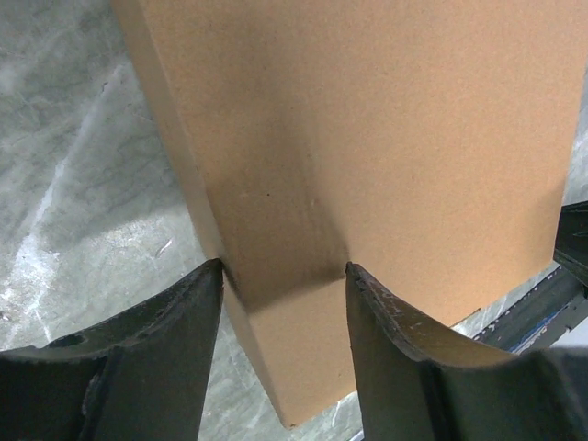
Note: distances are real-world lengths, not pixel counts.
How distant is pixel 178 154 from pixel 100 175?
4.3 centimetres

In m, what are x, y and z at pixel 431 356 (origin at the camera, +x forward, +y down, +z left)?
(0.065, 0.023, -0.023)

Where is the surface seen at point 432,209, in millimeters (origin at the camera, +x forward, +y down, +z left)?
(162, -4, -57)

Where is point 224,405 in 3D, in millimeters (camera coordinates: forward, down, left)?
(238, 112, 42)

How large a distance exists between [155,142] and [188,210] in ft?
0.11

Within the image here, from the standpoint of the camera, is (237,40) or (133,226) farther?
(133,226)

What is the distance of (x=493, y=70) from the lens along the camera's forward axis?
149mm

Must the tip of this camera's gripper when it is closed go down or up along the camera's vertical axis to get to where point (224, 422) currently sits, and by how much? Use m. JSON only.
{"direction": "down", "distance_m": 0.106}

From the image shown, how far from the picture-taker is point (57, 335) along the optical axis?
0.567ft

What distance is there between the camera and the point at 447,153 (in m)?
0.15

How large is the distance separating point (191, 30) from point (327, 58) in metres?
0.04

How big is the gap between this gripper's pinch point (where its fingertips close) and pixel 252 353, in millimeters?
51

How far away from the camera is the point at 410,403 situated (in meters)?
0.06

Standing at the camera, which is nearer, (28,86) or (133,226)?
(28,86)

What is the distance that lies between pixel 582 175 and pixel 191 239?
341 millimetres

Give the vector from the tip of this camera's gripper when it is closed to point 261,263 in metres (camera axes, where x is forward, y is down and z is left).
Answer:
(-0.016, -0.004, 0.007)

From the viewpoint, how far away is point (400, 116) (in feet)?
0.45

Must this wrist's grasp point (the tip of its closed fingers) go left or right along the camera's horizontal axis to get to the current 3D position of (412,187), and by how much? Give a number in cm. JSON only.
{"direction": "right", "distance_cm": 4.9}

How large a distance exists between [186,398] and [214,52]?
8.9 centimetres

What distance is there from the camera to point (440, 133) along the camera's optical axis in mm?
148

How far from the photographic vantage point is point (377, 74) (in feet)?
0.41

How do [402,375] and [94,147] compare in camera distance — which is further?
[94,147]

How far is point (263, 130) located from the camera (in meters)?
0.12

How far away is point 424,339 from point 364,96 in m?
0.08

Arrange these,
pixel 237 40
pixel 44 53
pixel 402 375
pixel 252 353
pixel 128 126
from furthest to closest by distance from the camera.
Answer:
1. pixel 252 353
2. pixel 128 126
3. pixel 44 53
4. pixel 237 40
5. pixel 402 375

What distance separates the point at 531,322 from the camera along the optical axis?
39.8 centimetres

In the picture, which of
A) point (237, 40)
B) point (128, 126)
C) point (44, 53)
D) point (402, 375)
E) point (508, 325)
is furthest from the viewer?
point (508, 325)
